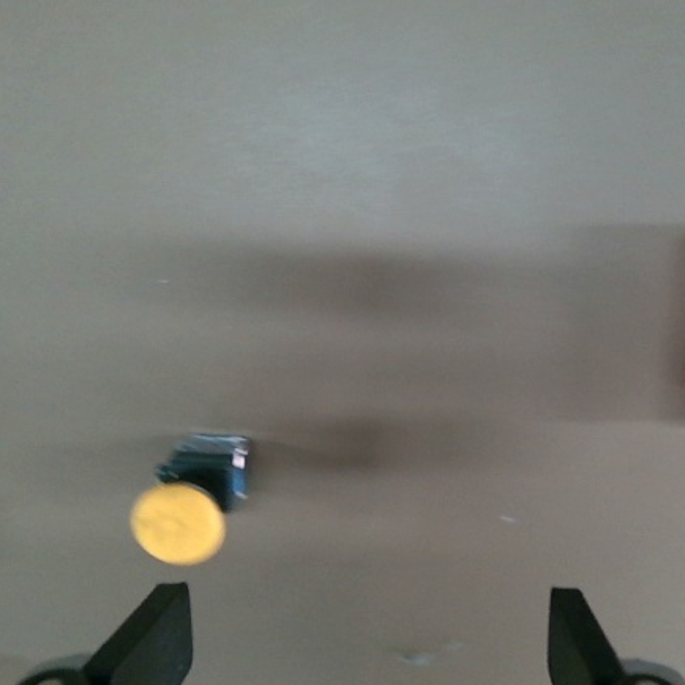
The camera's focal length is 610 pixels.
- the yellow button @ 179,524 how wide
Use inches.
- 1.6in
